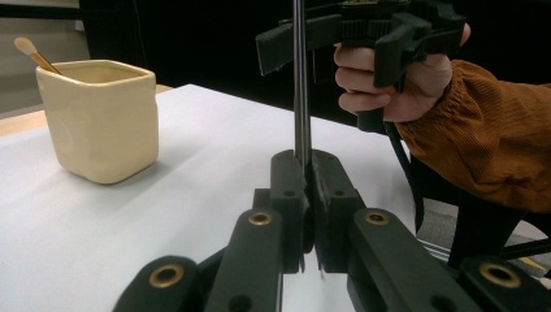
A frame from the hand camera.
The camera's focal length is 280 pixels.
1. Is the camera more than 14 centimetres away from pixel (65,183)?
yes
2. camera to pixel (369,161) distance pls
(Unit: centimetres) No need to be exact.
Estimated at 44 centimetres.
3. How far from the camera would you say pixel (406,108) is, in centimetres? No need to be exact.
Estimated at 29 centimetres.
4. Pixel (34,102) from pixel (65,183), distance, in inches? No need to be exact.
My estimate is 56 inches.
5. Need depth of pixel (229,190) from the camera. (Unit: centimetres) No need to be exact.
Pixel (229,190) sits about 32 centimetres away.
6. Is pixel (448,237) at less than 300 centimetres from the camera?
yes
